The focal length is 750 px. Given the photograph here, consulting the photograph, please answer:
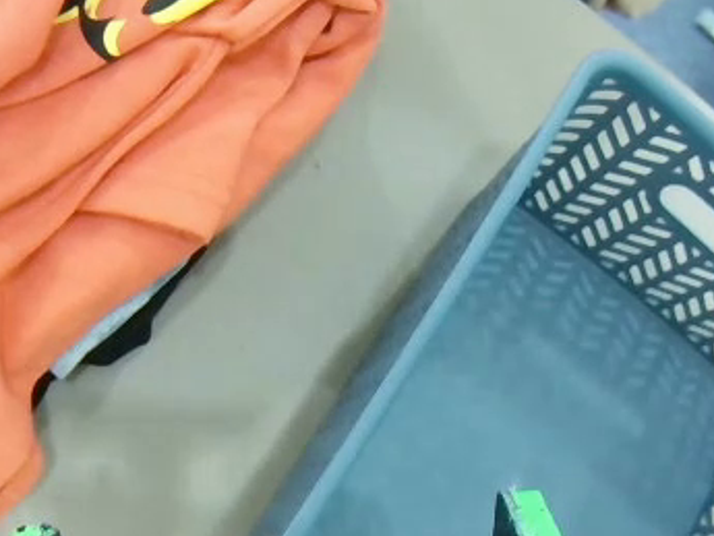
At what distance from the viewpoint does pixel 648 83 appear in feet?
0.912

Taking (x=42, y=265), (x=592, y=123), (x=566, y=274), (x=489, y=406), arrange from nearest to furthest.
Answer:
(x=42, y=265) < (x=592, y=123) < (x=489, y=406) < (x=566, y=274)

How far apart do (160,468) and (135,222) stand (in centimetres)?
11.5

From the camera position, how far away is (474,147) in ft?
1.301

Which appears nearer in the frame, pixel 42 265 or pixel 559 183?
pixel 42 265

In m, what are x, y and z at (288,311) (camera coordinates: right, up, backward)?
(-0.031, -0.020, -0.347)

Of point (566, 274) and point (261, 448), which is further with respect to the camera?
point (566, 274)

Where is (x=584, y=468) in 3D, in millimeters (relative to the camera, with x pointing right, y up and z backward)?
(116, -99, -360)

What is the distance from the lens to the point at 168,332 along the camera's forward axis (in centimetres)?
33.0

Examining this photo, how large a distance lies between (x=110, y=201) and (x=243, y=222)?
9.9 cm

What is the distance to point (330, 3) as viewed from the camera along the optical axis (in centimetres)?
27.6

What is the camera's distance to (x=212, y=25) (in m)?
0.261

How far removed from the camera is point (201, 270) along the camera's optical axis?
34.1cm

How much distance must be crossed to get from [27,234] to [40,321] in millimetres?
31

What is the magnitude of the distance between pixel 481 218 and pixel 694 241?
136 mm

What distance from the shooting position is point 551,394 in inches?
14.38

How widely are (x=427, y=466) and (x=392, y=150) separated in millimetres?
159

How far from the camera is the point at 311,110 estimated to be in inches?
11.41

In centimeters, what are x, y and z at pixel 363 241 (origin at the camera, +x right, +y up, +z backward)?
(0.3, 1.3, -36.5)

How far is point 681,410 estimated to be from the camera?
0.383 metres

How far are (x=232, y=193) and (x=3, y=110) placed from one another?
0.091m

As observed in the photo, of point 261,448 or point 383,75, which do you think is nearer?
point 261,448

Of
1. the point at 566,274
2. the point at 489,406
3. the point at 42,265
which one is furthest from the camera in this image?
the point at 566,274
